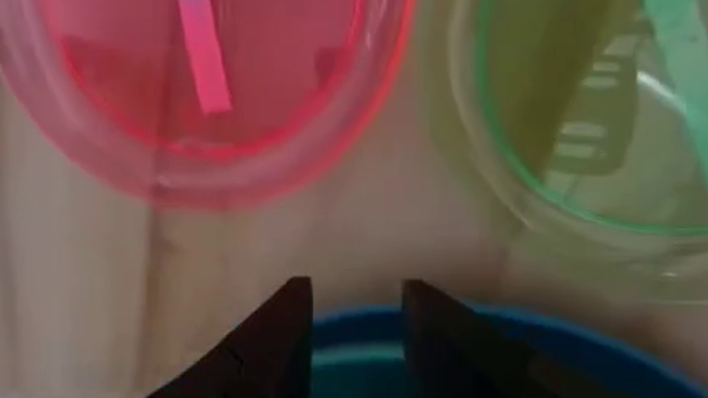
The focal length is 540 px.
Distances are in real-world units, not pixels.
Judging from the image, how far is the spot at column 650, row 263 from the spot at column 82, row 30? Answer in a sentence.
Answer:
The spot at column 650, row 263 and the spot at column 82, row 30 sit about 21.0cm from each other.
Guess how far the spot at column 358, row 55 is from the lens. Answer in a sentence.
Answer:
The spot at column 358, row 55 lies at roughly 17.5cm from the camera.
Is the spot at column 47, row 397 or the spot at column 650, row 263 the nearer one? Answer in a sentence.
Answer:
Of the spot at column 47, row 397 and the spot at column 650, row 263, the lower depth value goes to the spot at column 650, row 263.
